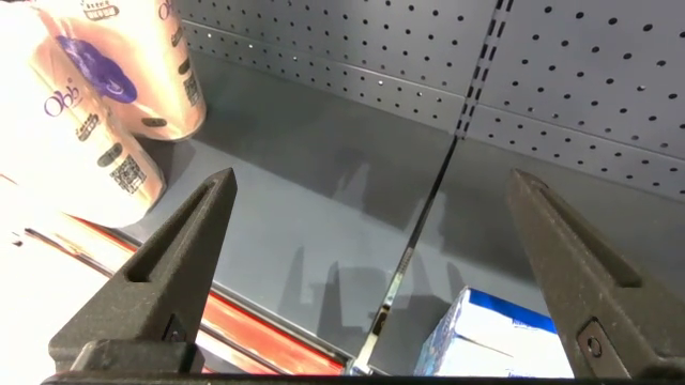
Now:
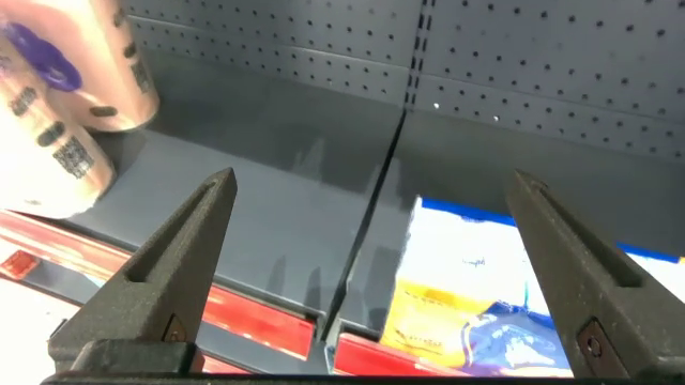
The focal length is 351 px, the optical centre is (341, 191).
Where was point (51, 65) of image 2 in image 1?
[111, 78]
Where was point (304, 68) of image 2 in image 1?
[354, 86]
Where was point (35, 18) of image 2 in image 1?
[102, 37]
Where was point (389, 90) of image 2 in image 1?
[441, 116]
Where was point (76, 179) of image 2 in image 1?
[129, 193]
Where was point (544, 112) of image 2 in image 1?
[612, 156]
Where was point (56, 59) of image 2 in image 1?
[116, 74]
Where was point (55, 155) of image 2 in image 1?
[112, 174]
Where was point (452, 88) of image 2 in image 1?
[510, 121]
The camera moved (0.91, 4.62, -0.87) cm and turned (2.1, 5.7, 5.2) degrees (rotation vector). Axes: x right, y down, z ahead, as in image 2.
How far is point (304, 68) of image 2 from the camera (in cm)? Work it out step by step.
Same point in image 1: (354, 86)
Lens distortion: small
Corrected for the turn = (354, 86) rotated by (-2.1, -5.7, -5.2) degrees = (310, 100)
Parallax in y = 100 - 68 = 32 px
Pixels from centre = 100 - 191 = -91 px
Depth = (focal length * move down - pixels from centre * move ahead) / parallax = (351 * 4.62 - (-91) * (-0.87)) / 32 = (1621.62 - 79.17) / 32 = 1542.45 / 32 = 48.2 cm
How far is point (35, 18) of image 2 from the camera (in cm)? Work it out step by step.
Same point in image 1: (102, 37)
Lens distortion: small
Corrected for the turn = (102, 37) rotated by (-2.1, -5.7, -5.2) degrees = (37, 66)
Parallax in y = 66 - 18 = 48 px
Pixels from centre = 66 - 191 = -125 px
Depth = (focal length * move down - pixels from centre * move ahead) / parallax = (351 * 4.62 - (-125) * (-0.87)) / 48 = (1621.62 - 108.75) / 48 = 1512.87 / 48 = 31.5 cm
